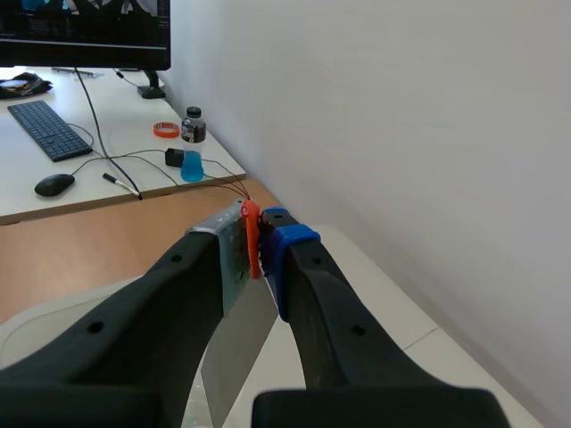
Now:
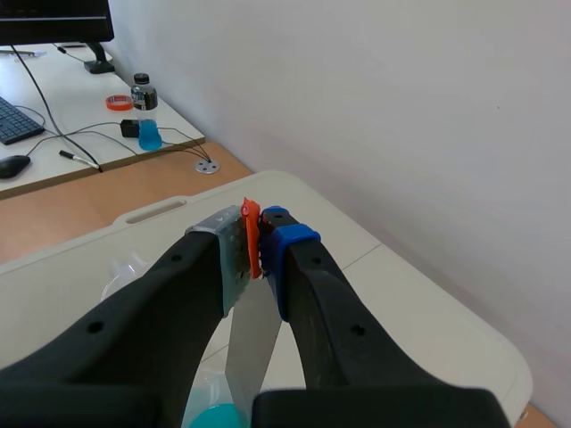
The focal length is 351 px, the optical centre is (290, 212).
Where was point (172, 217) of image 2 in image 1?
hidden
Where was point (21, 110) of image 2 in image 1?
[73, 128]
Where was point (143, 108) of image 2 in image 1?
[191, 140]
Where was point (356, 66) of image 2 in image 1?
[422, 128]
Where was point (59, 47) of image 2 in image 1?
[117, 72]
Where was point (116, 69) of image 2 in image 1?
[167, 96]
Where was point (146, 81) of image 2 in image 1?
[198, 115]
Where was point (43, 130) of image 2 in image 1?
[90, 151]
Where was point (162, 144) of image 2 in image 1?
[204, 176]
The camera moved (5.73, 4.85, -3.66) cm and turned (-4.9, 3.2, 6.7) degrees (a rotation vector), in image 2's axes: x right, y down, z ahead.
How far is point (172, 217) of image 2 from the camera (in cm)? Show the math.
Match in image 1: hidden, so can't triangulate
Depth ≈ 57.4 cm
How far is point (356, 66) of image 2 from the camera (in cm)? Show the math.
Match in image 1: (422, 128)
Lens distortion: small
Without the rotation = (422, 128) rotated by (4.9, -3.2, -6.7) degrees = (391, 83)
Parallax in x = 391 - 356 = 35 px
Pixels from centre = 391 - 290 = 101 px
Depth = (focal length · move right - pixels from centre · move ahead) / parallax = (351 · 5.73 - 101 · (-3.66)) / 35 = (2011.23 - (-369.66)) / 35 = 2380.89 / 35 = 68.0 cm
